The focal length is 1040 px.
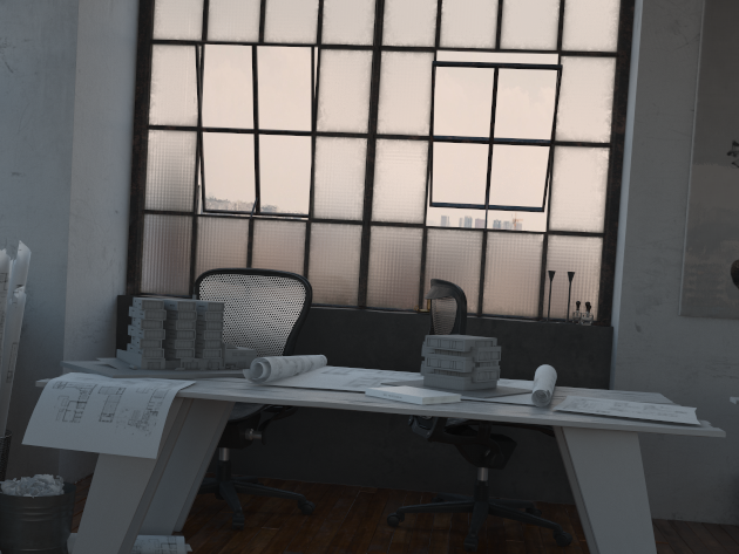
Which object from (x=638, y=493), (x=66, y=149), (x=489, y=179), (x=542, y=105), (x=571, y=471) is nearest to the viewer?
(x=638, y=493)

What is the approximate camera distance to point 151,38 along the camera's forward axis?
18.2 feet

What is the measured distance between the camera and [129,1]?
5.39 metres

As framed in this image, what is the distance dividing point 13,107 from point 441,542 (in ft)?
8.97

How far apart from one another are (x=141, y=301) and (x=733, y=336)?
2860 millimetres

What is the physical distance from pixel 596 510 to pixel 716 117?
2.54 m

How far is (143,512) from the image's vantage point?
3.35 meters

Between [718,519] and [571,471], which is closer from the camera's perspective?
[571,471]

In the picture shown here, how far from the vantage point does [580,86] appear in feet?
17.5

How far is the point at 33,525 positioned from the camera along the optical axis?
354 centimetres

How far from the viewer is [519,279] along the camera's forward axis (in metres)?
5.36

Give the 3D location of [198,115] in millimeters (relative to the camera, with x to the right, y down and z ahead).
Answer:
(-899, -850, 5495)

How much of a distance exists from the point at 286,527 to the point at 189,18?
9.13ft

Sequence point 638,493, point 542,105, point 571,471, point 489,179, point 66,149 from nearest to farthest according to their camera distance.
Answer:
point 638,493
point 571,471
point 66,149
point 542,105
point 489,179

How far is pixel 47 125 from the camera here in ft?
15.5

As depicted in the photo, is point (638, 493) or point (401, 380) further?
point (401, 380)

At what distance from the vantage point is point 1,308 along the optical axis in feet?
12.3

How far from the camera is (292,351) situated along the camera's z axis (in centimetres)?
471

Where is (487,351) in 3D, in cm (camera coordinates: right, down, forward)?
(41, 26, 363)

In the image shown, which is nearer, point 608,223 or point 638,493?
point 638,493

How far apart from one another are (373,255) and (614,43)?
5.25 ft

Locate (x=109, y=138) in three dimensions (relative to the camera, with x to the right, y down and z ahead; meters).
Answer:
(-1.30, -0.69, 5.19)

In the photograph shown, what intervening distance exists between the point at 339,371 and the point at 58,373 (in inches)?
59.1
